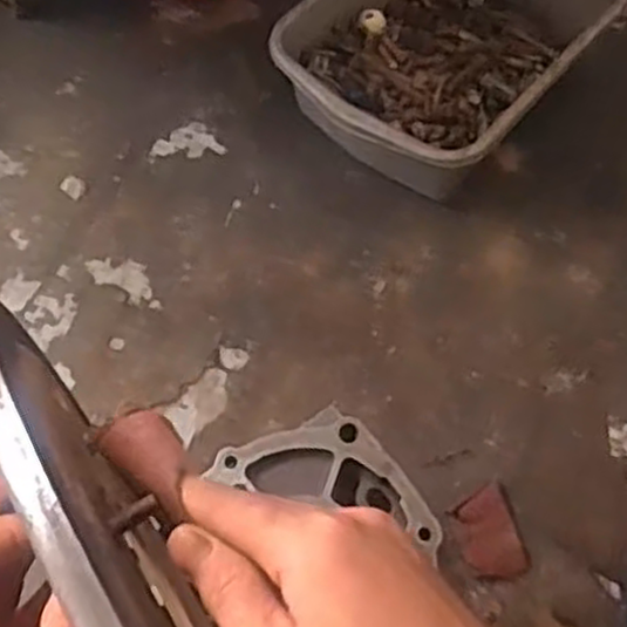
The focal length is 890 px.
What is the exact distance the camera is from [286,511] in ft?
0.89

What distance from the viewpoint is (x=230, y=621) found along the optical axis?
0.27 m

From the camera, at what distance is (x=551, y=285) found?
0.91 m

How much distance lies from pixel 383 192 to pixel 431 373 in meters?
0.22

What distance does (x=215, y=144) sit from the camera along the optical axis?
1002 mm

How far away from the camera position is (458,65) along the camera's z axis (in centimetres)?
95.0

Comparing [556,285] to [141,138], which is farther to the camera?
[141,138]

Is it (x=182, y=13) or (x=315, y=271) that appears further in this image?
(x=182, y=13)

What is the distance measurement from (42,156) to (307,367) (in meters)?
0.39

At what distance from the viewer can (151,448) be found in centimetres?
31.9

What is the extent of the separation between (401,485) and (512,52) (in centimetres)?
61.6

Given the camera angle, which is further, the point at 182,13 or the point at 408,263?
the point at 182,13

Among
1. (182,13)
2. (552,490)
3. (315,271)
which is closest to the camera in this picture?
(552,490)

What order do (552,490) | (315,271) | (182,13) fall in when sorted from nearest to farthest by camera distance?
(552,490) < (315,271) < (182,13)

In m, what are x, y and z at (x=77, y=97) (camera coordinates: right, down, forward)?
(-0.275, -0.251, 1.027)

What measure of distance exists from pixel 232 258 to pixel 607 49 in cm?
50.8

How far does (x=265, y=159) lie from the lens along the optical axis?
99.5 cm

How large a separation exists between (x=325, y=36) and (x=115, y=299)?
363mm

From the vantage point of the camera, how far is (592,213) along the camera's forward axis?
94.2 centimetres

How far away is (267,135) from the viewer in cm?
100.7

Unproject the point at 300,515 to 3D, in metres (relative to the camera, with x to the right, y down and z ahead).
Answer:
(-0.004, 0.060, 0.268)

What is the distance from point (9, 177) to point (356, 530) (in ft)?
2.73

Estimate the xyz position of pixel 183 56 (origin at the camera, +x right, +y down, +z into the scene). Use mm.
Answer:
(-155, -306, 1051)
